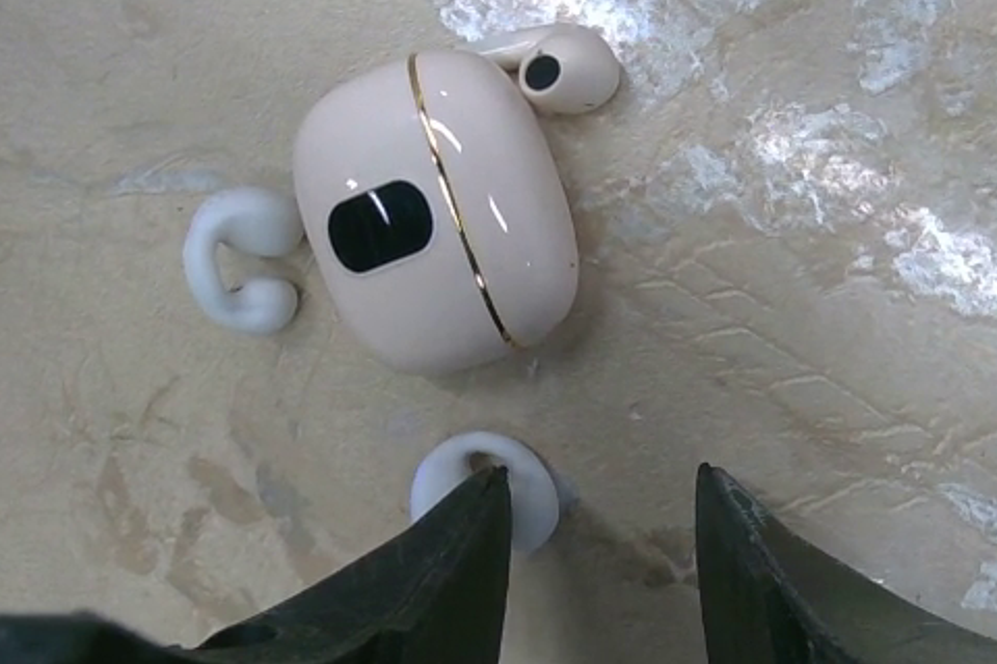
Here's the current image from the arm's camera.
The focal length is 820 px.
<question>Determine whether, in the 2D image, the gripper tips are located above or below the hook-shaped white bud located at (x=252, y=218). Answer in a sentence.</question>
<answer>The gripper tips appear below the hook-shaped white bud located at (x=252, y=218) in the 2D image.</answer>
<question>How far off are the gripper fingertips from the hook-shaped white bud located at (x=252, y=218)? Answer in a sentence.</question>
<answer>I'd put it at 79 mm.</answer>
